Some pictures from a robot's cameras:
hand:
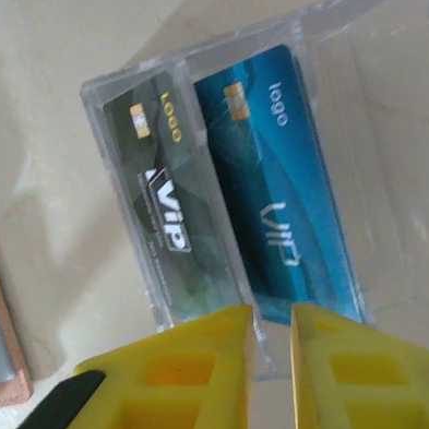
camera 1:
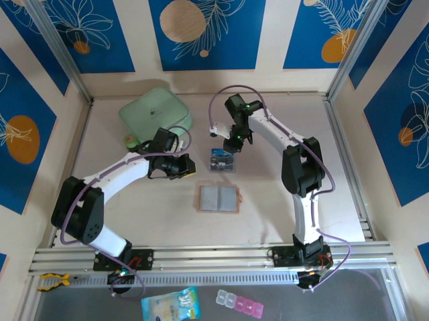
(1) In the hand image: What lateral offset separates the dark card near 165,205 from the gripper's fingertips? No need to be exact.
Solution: 0.04 meters left.
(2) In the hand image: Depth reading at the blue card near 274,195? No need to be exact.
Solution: Approximately 0.13 meters.
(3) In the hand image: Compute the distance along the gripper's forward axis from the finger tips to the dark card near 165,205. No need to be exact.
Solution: Approximately 0.06 meters.
